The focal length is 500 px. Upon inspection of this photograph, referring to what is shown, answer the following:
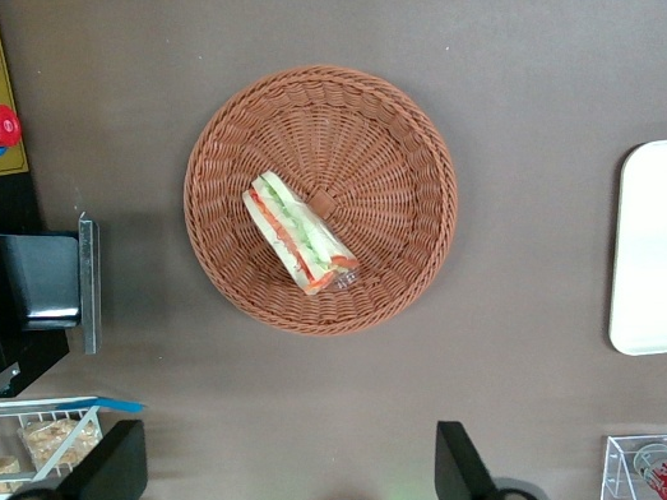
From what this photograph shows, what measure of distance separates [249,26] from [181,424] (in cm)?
52.2

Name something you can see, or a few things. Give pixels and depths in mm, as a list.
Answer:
- basket (392, 149): 556 mm
- sandwich (299, 234): 510 mm

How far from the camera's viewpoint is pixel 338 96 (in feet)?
1.725

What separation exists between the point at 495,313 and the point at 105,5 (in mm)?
569

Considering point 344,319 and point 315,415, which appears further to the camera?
point 315,415

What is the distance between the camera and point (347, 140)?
555 millimetres

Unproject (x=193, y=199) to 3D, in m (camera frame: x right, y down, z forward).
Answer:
(-0.152, -0.054, 0.537)

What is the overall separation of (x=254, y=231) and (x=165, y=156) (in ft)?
0.443

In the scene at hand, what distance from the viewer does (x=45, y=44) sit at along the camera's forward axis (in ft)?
1.798

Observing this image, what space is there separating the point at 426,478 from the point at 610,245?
40.3cm

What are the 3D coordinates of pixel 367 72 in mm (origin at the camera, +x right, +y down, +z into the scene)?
(37, -193, 545)

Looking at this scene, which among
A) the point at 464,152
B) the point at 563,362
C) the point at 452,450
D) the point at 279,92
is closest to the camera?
the point at 452,450

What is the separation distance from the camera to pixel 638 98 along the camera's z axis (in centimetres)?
54.3

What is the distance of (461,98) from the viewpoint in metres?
0.550

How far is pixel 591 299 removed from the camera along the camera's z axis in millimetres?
611

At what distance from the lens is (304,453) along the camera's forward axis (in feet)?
2.271

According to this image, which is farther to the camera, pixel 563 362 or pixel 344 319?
pixel 563 362

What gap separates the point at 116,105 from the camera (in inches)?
22.22
